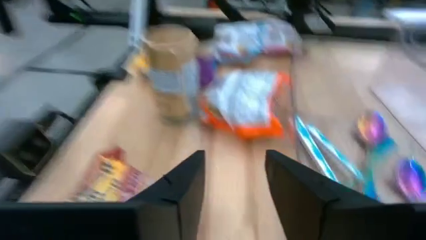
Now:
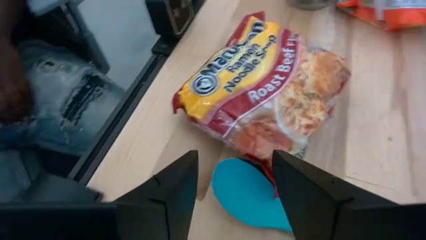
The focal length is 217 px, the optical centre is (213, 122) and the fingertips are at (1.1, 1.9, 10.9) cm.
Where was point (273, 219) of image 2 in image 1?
out of view
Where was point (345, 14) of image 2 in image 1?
[208, 129]
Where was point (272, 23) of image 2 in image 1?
[119, 163]
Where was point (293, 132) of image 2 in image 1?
out of view
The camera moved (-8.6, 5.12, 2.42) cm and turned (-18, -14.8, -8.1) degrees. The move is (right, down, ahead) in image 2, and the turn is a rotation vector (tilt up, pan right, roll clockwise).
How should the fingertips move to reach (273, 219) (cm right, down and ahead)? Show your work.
Same point in image 1: out of view, so can't triangulate
Depth ~ 14.4 cm
Right of the camera = (x - centre x) * depth / focal length = (273 - 213) * 14.4 / 217 = 4.0 cm
Down from the camera = (y - centre y) * depth / focal length = (219 - 122) * 14.4 / 217 = 6.4 cm
Offset = (right, down, depth) - fingertips = (4.0, 6.4, 14.4) - (1.1, 1.9, 10.9) = (2.9, 4.5, 3.5) cm
If I closed now, would that point be between the fingertips? no
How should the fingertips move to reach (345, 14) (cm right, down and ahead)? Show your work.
Same point in image 1: (208, 129)
Lens distortion: small
Without the rotation = (208, 129) rotated by (18, 14.8, 8.1) degrees = (270, 62)
Shift in x = 270 - 345 = -75 px
Pixels from centre = 270 - 213 = 57 px
Depth = (focal length * move right - pixels from centre * move ahead) / shift = (217 * (-8.6) - 57 * 2.42) / (-75) = (-1866.2 - 137.94) / (-75) = -2004.14 / (-75) = 26.7 cm
Right of the camera ~ 16.3 cm
Down from the camera ~ -13.4 cm
Offset = (right, down, depth) - fingertips = (16.3, -13.4, 26.7) - (1.1, 1.9, 10.9) = (15.2, -15.3, 15.8) cm
If I closed now, would that point be between the fingertips? no
